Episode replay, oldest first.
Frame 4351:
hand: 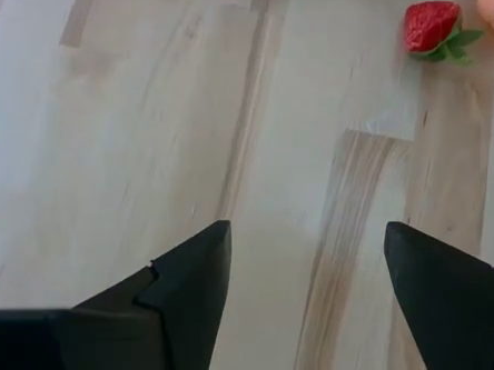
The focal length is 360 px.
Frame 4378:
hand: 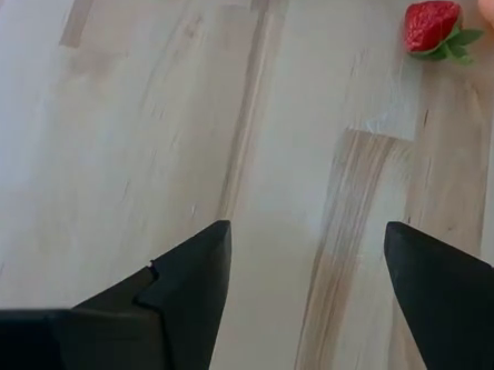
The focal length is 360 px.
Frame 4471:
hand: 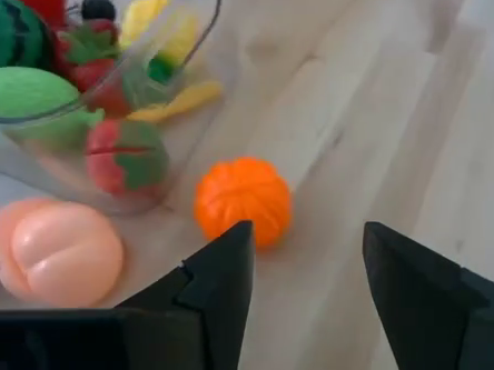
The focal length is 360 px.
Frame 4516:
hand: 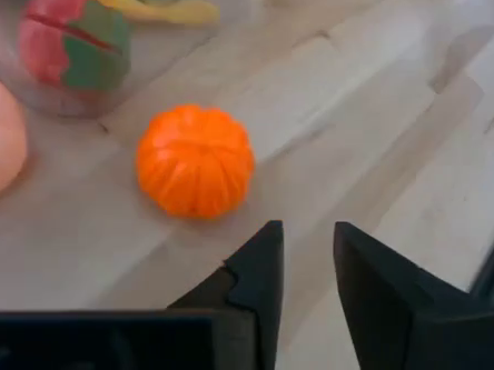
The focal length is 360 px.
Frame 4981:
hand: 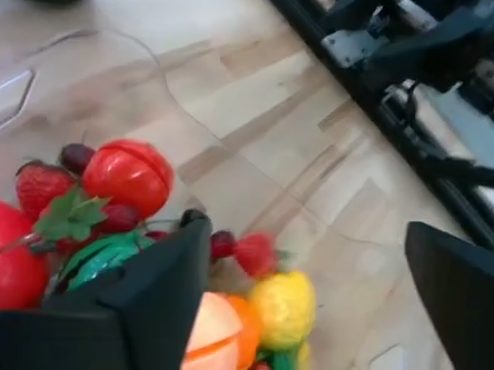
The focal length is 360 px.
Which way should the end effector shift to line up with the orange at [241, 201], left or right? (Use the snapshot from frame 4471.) Left
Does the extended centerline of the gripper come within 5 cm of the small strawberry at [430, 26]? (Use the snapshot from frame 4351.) No
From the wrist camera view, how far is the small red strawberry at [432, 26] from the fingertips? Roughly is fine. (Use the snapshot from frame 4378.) 15 cm
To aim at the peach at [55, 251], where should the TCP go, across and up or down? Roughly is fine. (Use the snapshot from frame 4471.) Left 11 cm and down 3 cm
